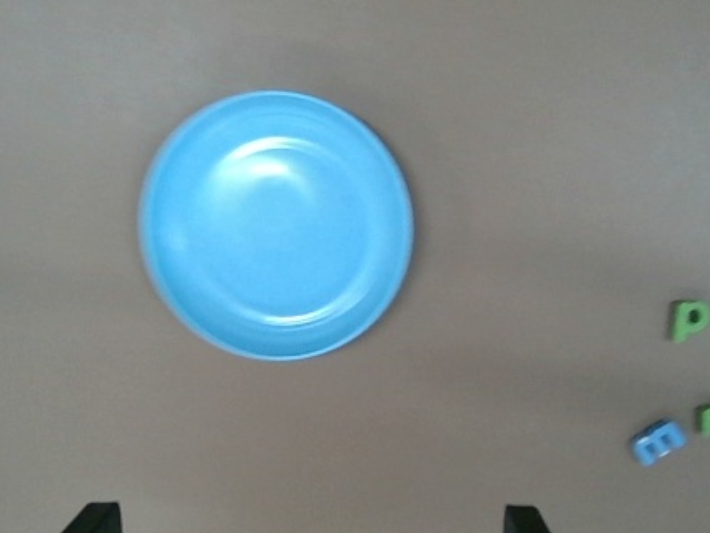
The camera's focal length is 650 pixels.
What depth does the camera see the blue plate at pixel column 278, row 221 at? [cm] 49.8 cm, roughly.
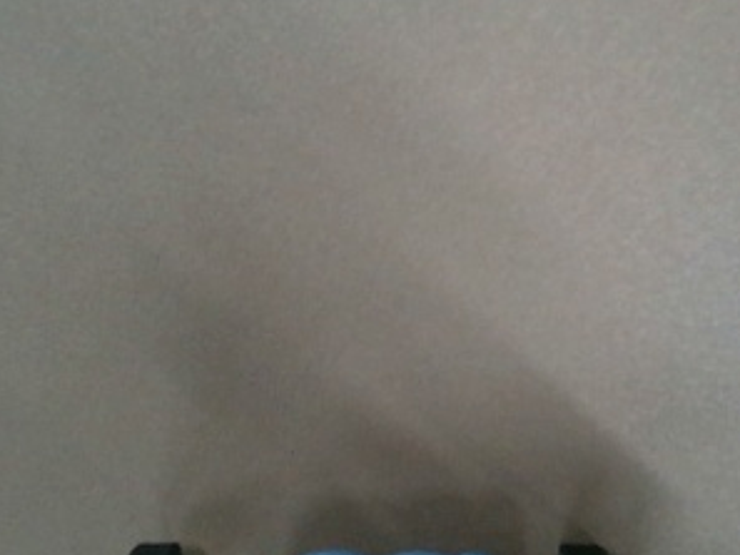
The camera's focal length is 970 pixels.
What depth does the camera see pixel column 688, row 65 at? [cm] 13.6 cm, roughly.
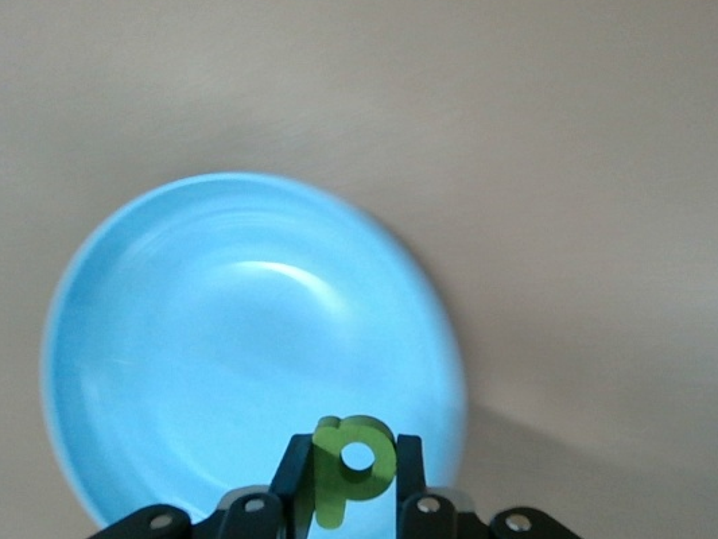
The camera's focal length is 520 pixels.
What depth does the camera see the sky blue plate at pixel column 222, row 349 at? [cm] 25.9 cm, roughly.
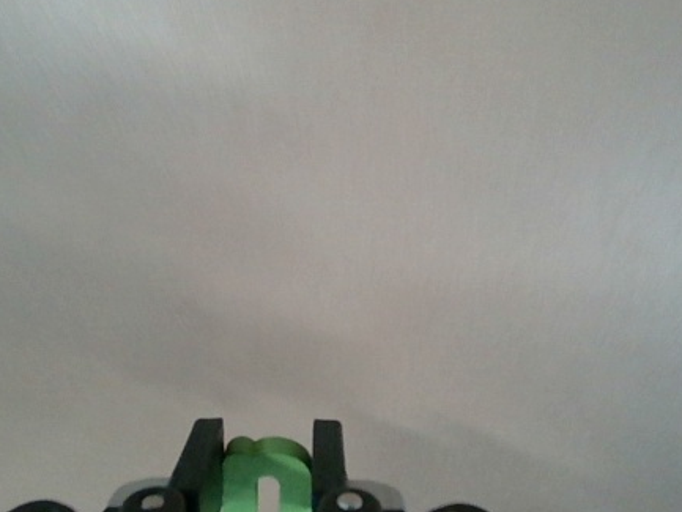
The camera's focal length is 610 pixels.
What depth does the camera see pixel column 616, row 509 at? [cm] 21.8 cm, roughly.
